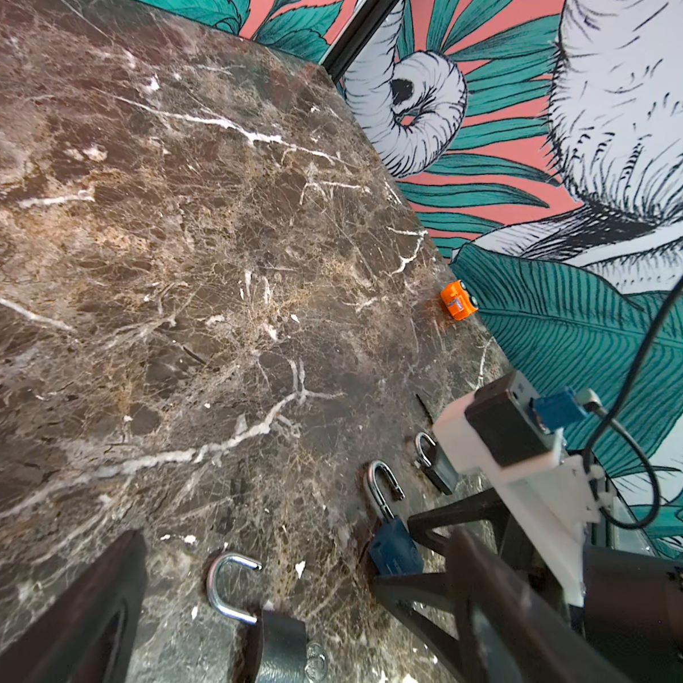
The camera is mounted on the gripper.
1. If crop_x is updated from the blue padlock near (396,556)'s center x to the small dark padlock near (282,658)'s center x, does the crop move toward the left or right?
left
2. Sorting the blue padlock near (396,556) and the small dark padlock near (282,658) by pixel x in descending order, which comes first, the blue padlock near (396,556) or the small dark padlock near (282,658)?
the blue padlock
